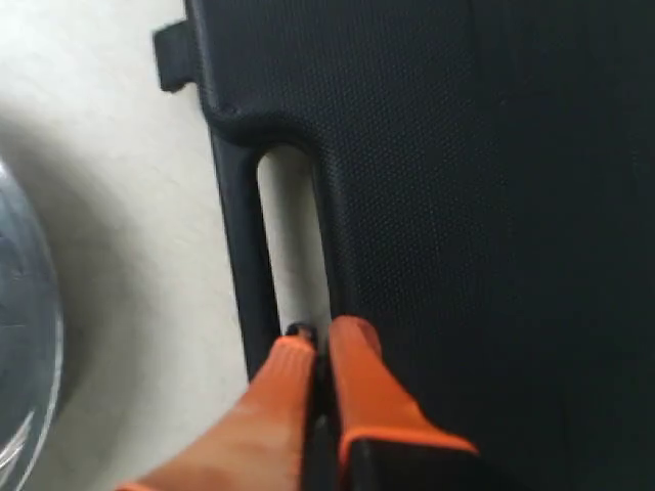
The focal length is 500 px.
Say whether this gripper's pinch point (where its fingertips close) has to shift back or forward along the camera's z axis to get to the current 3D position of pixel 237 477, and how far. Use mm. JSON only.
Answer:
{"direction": "back", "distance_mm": 60}

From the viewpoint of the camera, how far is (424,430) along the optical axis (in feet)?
0.243

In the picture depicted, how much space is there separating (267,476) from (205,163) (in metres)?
0.161

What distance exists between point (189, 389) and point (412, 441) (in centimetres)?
16.6

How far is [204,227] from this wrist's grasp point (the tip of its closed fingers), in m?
0.107

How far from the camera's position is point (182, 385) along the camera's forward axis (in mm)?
216

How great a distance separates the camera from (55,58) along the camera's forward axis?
0.210m

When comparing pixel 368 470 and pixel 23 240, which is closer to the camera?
pixel 368 470

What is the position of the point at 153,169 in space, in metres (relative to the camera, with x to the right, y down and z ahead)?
(-0.071, -0.023, 0.207)

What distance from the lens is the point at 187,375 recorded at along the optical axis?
216 millimetres

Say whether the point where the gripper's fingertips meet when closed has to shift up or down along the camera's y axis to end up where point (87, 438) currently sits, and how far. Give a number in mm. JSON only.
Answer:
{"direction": "down", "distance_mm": 60}

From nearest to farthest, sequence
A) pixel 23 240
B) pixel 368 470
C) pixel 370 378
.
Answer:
pixel 368 470 → pixel 370 378 → pixel 23 240

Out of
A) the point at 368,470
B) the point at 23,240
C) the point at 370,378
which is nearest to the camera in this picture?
the point at 368,470

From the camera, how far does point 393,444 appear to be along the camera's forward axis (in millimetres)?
70

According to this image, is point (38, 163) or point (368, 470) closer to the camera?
point (368, 470)

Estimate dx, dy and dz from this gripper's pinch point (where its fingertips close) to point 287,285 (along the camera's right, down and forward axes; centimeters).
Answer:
(-1.6, -0.7, 8.9)

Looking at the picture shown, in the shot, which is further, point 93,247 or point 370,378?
point 93,247

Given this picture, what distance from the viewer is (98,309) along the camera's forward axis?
0.700 ft

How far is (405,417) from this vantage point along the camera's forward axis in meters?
0.078

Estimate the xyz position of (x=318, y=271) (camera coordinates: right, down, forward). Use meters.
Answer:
(-0.003, 0.019, 0.208)

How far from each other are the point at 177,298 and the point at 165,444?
0.210 feet

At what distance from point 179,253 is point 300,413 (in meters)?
0.145

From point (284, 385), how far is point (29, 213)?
168 millimetres

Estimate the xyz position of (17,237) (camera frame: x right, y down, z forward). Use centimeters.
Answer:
(-12.3, 0.5, 20.4)

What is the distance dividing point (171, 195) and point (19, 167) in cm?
6.5

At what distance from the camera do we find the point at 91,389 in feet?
0.712

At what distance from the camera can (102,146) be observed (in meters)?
0.209
